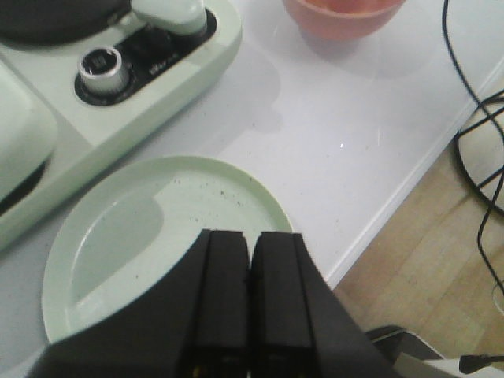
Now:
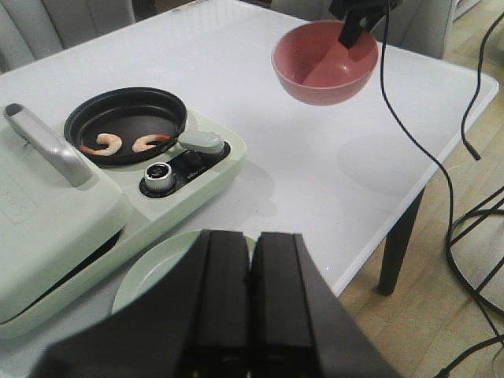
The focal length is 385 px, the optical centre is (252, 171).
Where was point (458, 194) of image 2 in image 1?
hidden
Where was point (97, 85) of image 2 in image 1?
out of view
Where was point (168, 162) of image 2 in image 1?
[117, 46]
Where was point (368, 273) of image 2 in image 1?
hidden
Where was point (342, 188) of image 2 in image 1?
[376, 93]
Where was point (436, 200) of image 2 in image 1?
hidden
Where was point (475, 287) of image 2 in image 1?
[477, 183]
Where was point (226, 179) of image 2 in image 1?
[210, 76]
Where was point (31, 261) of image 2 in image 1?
out of view
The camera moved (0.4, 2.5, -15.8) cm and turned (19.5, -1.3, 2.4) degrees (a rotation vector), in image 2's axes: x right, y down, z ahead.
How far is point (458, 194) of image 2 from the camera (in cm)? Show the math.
Match in image 1: hidden, so can't triangulate
Depth by eye ≈ 159.6 cm
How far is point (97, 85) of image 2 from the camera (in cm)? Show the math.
Match in image 1: out of view, so can't triangulate
Depth by eye ≈ 76.9 cm
